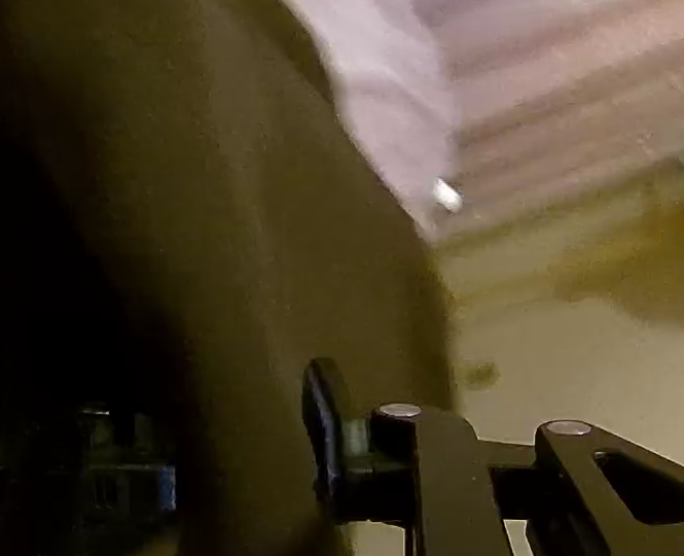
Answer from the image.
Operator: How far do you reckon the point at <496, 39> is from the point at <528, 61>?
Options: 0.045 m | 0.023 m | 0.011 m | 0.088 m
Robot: 0.088 m
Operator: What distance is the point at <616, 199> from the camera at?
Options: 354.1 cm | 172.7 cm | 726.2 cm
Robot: 172.7 cm
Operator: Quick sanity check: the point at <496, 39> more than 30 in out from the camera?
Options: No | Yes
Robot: Yes
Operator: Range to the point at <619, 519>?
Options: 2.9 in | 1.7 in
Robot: 2.9 in
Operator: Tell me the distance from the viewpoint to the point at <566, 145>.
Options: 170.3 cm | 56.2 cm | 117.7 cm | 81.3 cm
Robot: 170.3 cm
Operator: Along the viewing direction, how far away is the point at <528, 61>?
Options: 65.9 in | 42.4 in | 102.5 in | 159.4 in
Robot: 65.9 in
